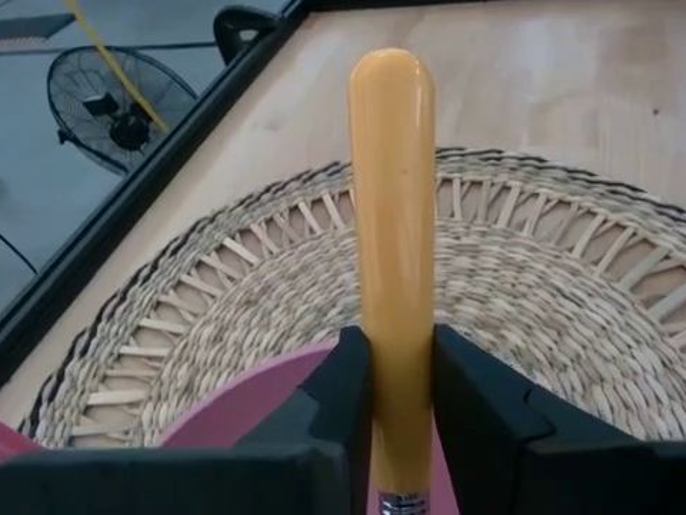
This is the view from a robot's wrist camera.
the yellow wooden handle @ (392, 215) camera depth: 9.0 cm.
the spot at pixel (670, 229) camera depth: 23.1 cm.
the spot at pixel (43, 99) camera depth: 273.6 cm.
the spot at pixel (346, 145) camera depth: 34.3 cm.
